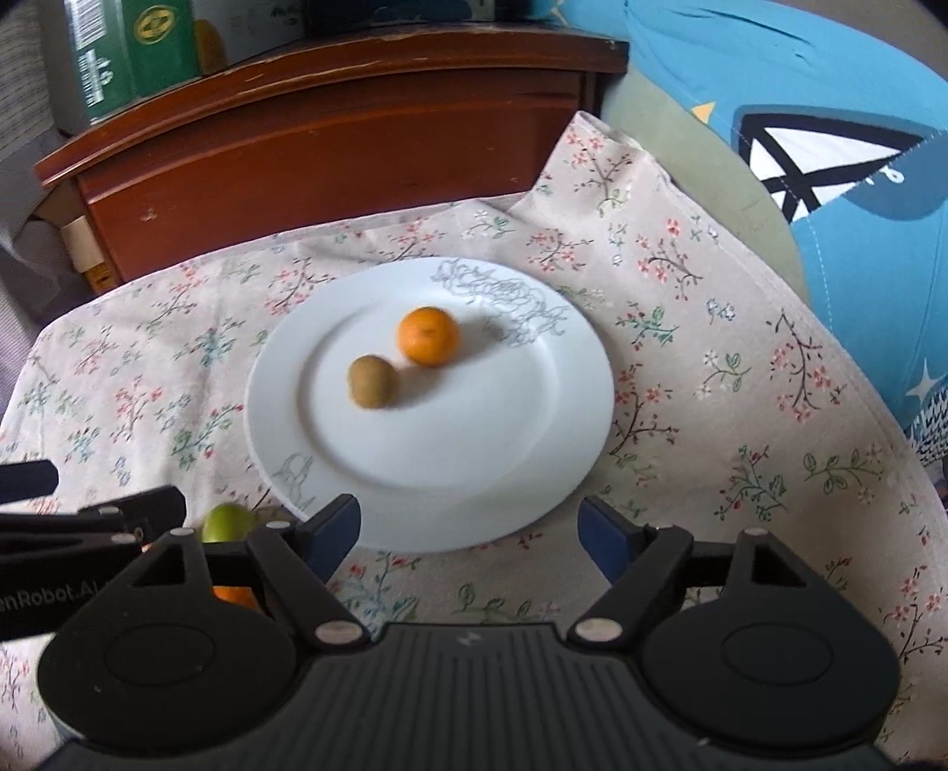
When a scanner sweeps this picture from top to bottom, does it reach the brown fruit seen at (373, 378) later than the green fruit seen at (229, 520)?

no

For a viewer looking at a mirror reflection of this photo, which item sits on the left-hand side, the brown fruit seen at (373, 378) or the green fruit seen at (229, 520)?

the brown fruit

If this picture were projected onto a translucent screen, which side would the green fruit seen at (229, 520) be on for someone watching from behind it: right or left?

right

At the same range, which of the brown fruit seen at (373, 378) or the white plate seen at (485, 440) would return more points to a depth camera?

the white plate

